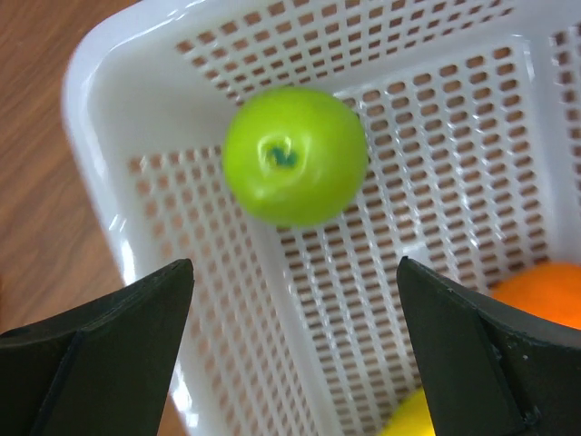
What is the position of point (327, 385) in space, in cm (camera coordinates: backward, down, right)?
(-27.0, 12.3, 2.2)

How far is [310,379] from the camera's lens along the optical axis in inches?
10.41

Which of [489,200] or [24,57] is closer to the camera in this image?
[489,200]

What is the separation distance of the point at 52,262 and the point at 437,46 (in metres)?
0.32

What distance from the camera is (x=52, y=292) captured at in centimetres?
28.9

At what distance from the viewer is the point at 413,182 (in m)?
0.23

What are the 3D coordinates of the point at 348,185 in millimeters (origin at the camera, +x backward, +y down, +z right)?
(-179, -19, 25)

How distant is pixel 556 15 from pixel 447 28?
5.5cm

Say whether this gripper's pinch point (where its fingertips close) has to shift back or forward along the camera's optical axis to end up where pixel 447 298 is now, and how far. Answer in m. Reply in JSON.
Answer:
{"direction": "back", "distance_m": 0.049}

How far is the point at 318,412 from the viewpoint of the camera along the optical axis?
0.27 meters

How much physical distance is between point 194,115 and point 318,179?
7.7 centimetres

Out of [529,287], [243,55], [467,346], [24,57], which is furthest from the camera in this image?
[24,57]

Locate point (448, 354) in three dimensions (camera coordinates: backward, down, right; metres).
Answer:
(-0.100, 0.037, 0.042)

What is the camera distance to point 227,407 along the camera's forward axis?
183 millimetres

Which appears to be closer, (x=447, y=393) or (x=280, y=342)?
(x=447, y=393)

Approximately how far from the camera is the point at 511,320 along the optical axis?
82 millimetres

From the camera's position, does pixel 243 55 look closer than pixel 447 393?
No

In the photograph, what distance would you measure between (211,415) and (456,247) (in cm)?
17.8

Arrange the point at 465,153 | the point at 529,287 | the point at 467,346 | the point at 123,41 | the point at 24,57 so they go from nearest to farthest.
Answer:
the point at 467,346 → the point at 123,41 → the point at 529,287 → the point at 465,153 → the point at 24,57

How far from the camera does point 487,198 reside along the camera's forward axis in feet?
0.74

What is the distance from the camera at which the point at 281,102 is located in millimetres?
164

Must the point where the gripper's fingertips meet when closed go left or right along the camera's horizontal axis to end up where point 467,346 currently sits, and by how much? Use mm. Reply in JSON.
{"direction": "right", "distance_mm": 44}

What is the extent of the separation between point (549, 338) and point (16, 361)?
9.4 centimetres

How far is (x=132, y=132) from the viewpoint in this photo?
0.515 ft

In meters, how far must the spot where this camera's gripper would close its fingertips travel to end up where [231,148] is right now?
0.07

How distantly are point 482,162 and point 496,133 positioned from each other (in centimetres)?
1.8

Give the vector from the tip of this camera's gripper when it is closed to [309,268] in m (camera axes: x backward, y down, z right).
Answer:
(-0.102, 0.013, 0.009)
